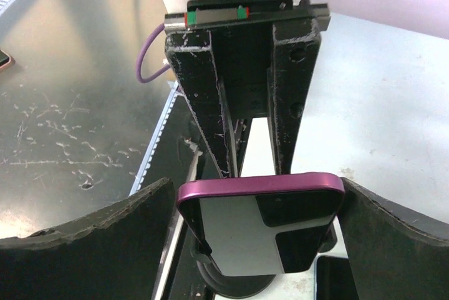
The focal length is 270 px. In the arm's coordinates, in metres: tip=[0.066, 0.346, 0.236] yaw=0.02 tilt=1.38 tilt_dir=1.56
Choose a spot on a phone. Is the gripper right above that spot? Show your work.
Phone: pixel (258, 219)
Going straight down, the gripper lands at: (233, 247)
Gap right in the image ≈ 0.000 m
Gap up in the image ≈ -0.025 m (as if seen from straight overhead; perspective puts the point's pixel above the landing spot)
Image right, in the arm's axes = (cos(yaw), sin(yaw)) = (cos(0.02), sin(0.02)) = (1.000, 0.020)
Image up, in the arm's axes = (-sin(yaw), cos(yaw)) = (-0.020, 1.000)
Move = gap right × image right + gap up × image up = 0.000 × (1.000, 0.020) + (-0.025) × (-0.020, 1.000) = (0.001, -0.025) m
New position = tip + move = (0.066, 0.346) + (0.001, -0.025) = (0.067, 0.321) m
Distance to move = √(0.001² + (-0.025)²) = 0.025 m
Lined up (within 0.02 m)? 0.025 ≥ 0.02, so no
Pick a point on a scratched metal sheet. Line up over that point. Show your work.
Scratched metal sheet: pixel (74, 112)
Going straight down, the gripper lands at: (233, 247)
Gap right in the image ≈ -0.249 m
Gap up in the image ≈ 0.191 m
Image right, in the arm's axes = (cos(yaw), sin(yaw)) = (cos(0.02), sin(0.02)) = (1.000, 0.020)
Image up, in the arm's axes = (-sin(yaw), cos(yaw)) = (-0.020, 1.000)
Move = gap right × image right + gap up × image up = -0.249 × (1.000, 0.020) + 0.191 × (-0.020, 1.000) = (-0.253, 0.186) m
New position = tip + move = (0.066, 0.346) + (-0.253, 0.186) = (-0.187, 0.532) m
Distance to move = √((-0.253)² + 0.186²) = 0.314 m
Lined up before the move (within 0.02 m)? 0.314 ≥ 0.02, so no
